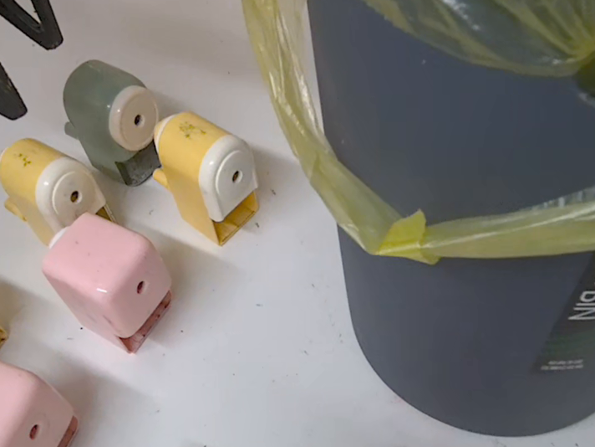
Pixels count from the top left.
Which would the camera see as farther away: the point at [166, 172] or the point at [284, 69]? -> the point at [166, 172]
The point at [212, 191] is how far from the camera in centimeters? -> ~40.8 cm
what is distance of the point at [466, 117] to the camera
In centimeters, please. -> ~17.3 cm
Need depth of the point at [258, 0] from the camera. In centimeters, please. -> ~21.2 cm
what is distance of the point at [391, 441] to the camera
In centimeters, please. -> ~34.1 cm
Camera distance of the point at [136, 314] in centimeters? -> ~37.4 cm
